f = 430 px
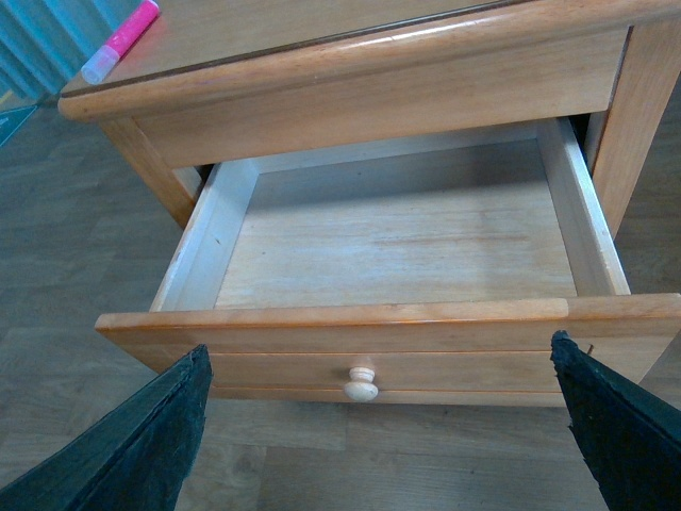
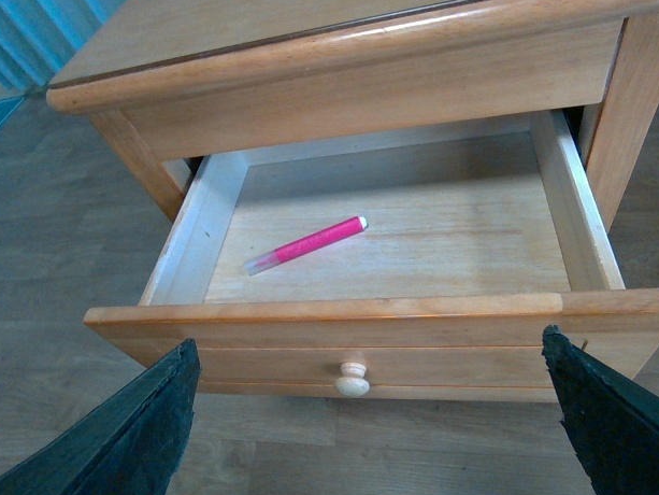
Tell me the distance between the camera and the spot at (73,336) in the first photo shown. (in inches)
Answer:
35.7in.
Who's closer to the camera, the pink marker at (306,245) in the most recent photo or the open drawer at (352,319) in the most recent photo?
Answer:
The open drawer.
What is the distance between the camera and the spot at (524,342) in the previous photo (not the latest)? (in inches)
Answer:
9.9in.
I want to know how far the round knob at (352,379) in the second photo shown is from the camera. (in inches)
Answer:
11.6in.
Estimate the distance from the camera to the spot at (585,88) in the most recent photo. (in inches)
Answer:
11.8in.
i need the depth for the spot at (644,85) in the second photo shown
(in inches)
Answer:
11.5in.
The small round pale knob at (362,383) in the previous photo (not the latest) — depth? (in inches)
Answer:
11.7in.
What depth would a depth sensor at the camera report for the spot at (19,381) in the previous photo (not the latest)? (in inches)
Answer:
34.2in.
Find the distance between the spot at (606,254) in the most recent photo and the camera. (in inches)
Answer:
11.1in.
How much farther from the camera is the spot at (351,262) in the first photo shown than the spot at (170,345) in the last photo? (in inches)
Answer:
4.2in.
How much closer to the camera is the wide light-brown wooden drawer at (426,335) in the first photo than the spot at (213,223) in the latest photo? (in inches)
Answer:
8.0in.
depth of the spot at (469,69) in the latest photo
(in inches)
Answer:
11.8in.
